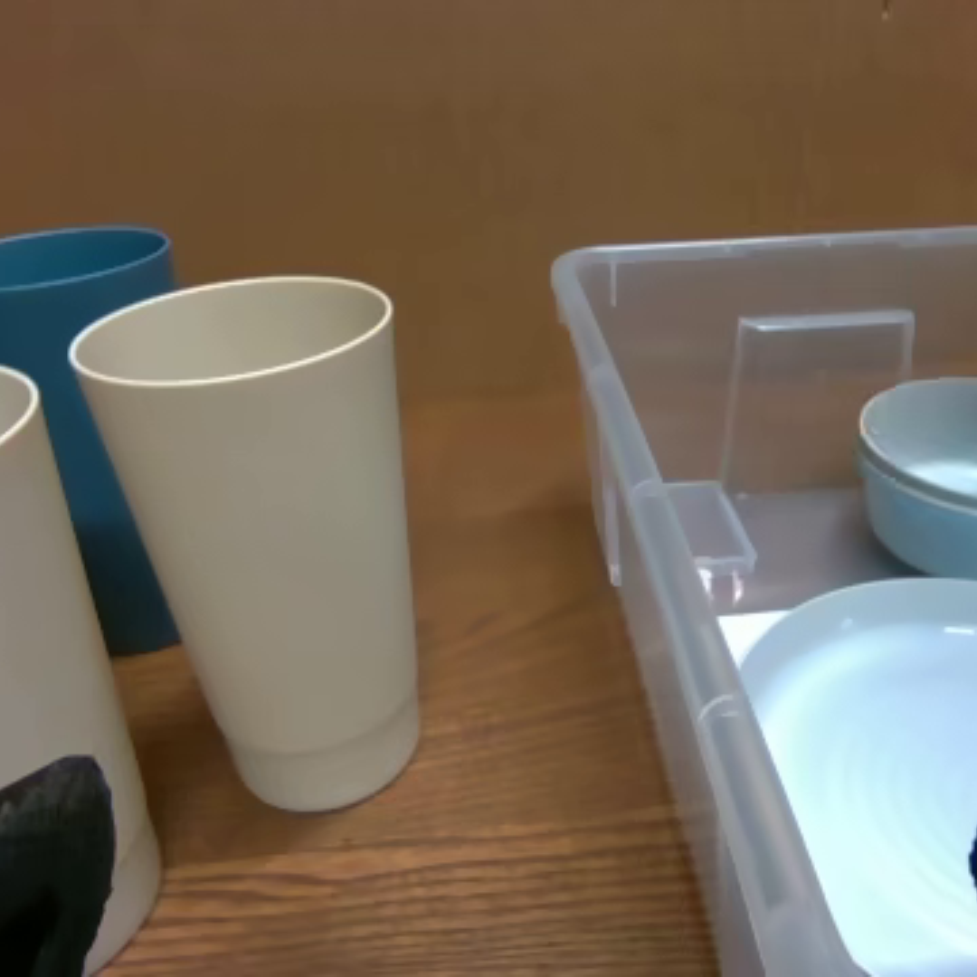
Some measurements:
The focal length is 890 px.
Under 8 inches from my fingertips to the plate at pixel (932, 682)?
a. No b. Yes
a
would 20 inches of forward travel leave the gripper short of the container at pixel (744, 337)
a. No b. Yes
a
For the next grasp on the container at pixel (744, 337), shift left or shift right?
a. right b. left
a
